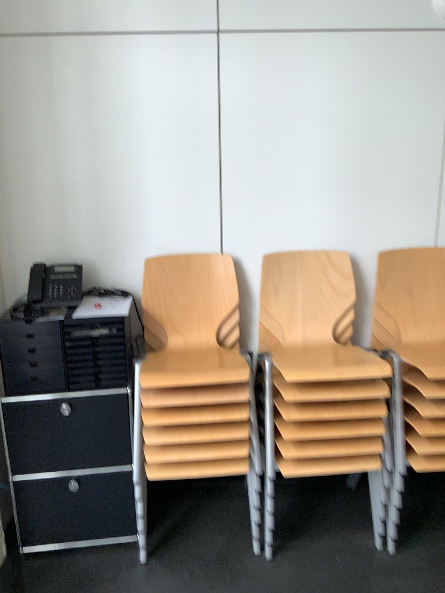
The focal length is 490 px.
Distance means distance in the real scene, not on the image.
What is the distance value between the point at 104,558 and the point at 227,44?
223 cm

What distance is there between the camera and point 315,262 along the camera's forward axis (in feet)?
7.31

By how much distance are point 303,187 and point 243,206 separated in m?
0.28

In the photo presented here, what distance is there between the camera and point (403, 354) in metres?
2.07

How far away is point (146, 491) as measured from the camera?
8.02 ft

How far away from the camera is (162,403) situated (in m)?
1.84

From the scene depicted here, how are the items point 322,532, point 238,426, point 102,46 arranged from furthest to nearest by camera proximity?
1. point 322,532
2. point 102,46
3. point 238,426

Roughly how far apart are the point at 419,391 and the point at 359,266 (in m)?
0.62

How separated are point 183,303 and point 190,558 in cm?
109

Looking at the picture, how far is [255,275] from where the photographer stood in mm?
2266

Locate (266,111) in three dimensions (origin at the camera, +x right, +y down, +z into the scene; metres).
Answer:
(0.19, -0.77, 2.13)

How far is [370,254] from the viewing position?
229 centimetres

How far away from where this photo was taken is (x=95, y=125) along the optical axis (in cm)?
212

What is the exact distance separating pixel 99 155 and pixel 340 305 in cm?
126

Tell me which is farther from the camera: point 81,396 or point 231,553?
point 231,553

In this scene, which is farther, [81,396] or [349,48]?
[349,48]

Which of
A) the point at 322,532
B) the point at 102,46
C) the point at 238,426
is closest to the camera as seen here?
the point at 238,426

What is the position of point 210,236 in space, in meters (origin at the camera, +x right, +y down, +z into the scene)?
(-0.05, -0.25, 2.25)

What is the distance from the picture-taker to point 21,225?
2.21m

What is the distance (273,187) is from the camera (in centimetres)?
220

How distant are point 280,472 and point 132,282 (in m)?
1.05

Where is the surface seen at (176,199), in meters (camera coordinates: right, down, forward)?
(-0.20, -0.41, 2.20)

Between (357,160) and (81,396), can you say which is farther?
(357,160)
